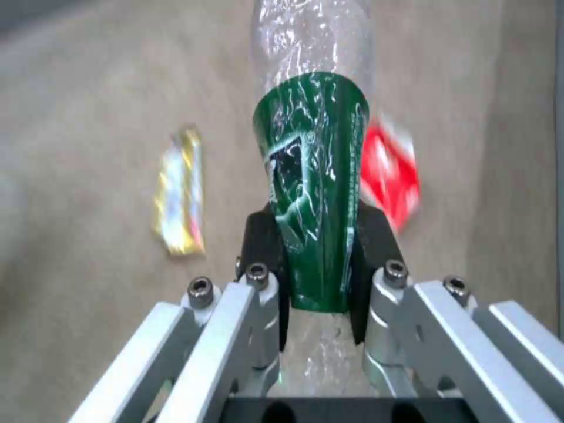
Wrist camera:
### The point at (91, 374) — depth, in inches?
approximately 14 inches

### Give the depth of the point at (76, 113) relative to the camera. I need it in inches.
approximately 24 inches

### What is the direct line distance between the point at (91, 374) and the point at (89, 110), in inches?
approximately 17 inches

